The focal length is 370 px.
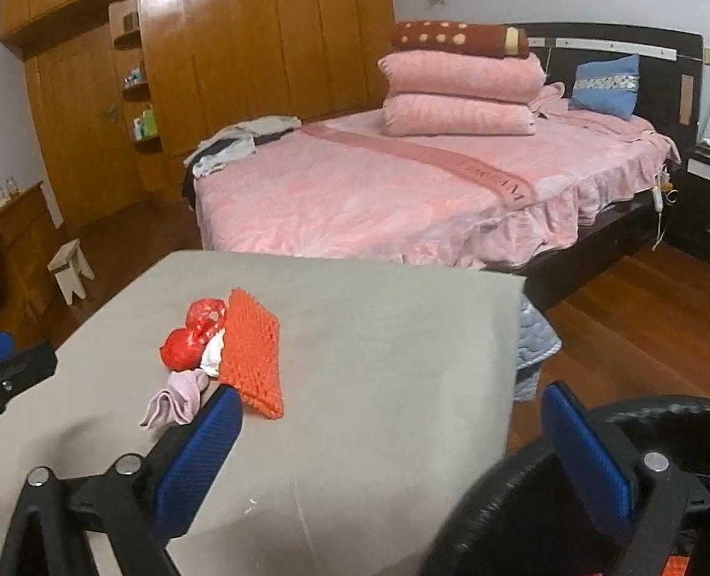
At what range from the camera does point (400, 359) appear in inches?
13.32

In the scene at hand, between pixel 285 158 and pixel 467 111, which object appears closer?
pixel 467 111

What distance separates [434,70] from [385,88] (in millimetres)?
2418

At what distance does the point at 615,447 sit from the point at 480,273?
0.385 m

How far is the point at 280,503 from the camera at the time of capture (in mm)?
231

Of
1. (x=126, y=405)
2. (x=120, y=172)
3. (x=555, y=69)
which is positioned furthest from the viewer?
(x=120, y=172)

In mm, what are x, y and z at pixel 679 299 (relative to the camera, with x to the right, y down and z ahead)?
(1150, 51, 955)

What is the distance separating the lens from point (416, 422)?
0.907ft

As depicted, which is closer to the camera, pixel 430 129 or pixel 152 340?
pixel 152 340

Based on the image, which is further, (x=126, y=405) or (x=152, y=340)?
(x=152, y=340)

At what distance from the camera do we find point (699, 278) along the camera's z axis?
3.325 feet

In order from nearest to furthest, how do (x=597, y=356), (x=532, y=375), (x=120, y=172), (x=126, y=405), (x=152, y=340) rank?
(x=126, y=405) → (x=152, y=340) → (x=532, y=375) → (x=597, y=356) → (x=120, y=172)

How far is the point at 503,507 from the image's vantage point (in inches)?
7.35

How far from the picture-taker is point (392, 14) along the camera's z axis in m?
2.900

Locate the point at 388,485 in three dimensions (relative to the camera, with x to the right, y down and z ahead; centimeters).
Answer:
(2.0, 13.9, 23.4)

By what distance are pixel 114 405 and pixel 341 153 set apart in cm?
109.5

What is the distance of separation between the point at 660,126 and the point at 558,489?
1.941 metres

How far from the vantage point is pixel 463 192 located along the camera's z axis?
814 mm

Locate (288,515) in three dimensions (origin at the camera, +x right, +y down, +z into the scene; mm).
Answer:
(-50, 159, 223)

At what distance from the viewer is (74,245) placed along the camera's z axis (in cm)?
170.3

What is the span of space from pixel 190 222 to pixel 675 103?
3.036 metres

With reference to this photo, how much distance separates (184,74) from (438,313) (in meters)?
3.072

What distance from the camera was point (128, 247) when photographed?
2280 mm
